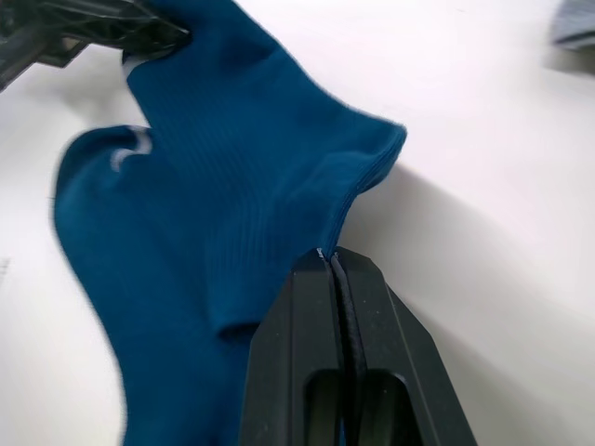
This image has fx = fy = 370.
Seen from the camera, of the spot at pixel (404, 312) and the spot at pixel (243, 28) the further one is the spot at pixel (243, 28).
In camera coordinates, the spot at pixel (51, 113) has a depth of 24.9 cm.
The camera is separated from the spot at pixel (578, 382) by 11.0 cm.
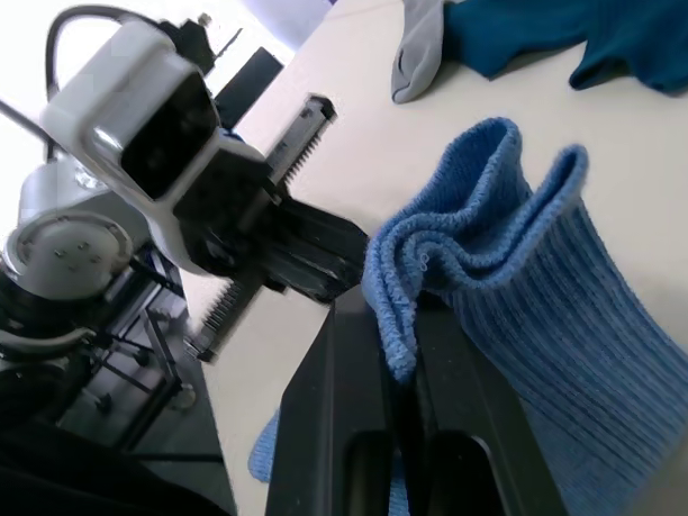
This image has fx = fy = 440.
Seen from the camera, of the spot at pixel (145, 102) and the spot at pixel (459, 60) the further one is the spot at pixel (459, 60).
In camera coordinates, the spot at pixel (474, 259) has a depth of 8.3 cm.
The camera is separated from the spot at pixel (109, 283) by 26.2 cm.
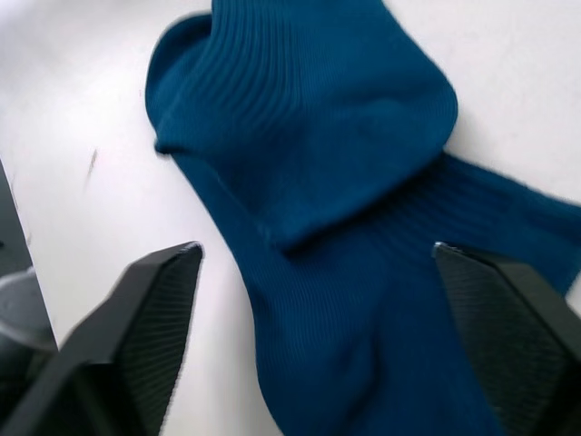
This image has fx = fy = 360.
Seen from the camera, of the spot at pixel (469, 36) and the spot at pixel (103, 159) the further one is the spot at pixel (103, 159).
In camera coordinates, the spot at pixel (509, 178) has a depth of 10.5 cm.
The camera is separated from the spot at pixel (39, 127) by 19.5 cm.
